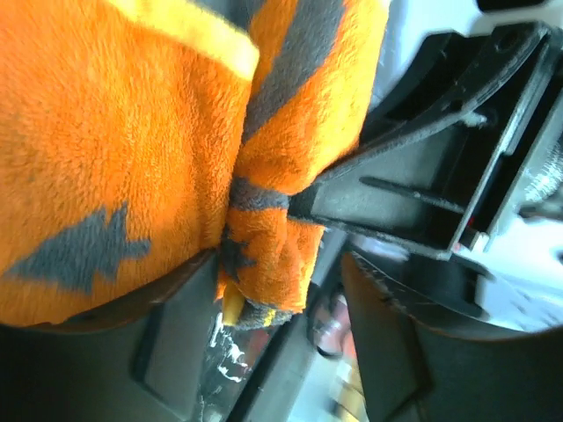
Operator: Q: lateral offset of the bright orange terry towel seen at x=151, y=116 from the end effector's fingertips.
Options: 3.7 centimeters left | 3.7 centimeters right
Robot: 3.7 centimeters left
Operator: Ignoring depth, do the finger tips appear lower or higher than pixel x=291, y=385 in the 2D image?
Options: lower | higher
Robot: higher
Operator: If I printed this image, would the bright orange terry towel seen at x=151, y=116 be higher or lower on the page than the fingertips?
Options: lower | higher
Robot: higher
